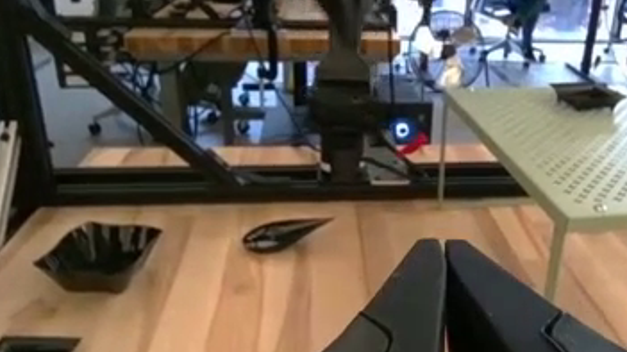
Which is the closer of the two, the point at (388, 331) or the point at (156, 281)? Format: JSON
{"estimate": "point at (388, 331)"}

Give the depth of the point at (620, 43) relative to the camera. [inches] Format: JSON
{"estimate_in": 173.3}

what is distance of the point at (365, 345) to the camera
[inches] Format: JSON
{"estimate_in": 2.6}

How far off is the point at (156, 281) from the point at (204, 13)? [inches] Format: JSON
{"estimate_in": 56.3}

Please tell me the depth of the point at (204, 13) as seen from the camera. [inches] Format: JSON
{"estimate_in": 73.6}

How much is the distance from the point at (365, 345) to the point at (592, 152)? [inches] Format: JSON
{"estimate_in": 18.4}

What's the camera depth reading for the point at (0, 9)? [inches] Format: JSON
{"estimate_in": 25.1}

